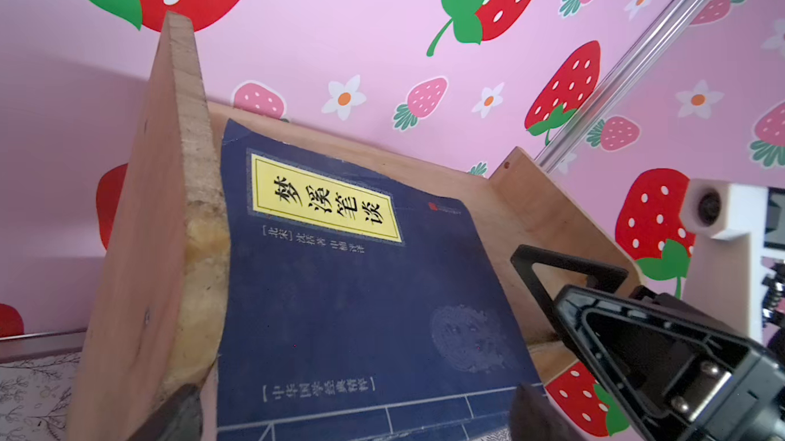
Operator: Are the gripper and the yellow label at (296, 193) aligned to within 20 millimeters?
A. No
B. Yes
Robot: A
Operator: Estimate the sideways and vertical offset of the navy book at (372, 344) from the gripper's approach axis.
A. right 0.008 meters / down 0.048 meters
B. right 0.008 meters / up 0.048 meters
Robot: A
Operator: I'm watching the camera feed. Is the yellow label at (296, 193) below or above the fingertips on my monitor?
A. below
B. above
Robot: B
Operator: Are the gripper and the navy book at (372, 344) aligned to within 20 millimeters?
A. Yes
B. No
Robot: B
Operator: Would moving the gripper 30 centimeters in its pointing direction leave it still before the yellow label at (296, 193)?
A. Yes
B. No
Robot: B
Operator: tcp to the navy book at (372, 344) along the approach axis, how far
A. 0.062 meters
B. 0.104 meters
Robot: A
